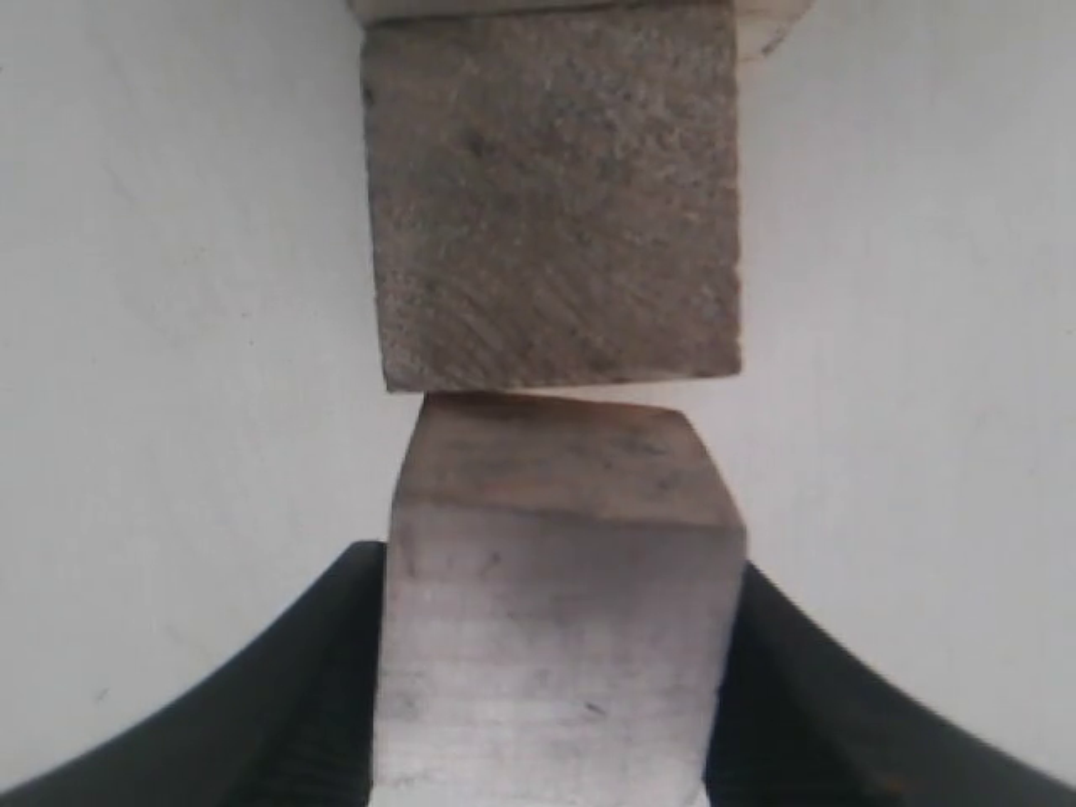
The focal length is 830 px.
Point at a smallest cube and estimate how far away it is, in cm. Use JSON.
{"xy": [557, 622], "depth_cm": 8.9}
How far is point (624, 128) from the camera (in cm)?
10.1
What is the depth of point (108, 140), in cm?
15.5
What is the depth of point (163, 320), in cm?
15.7
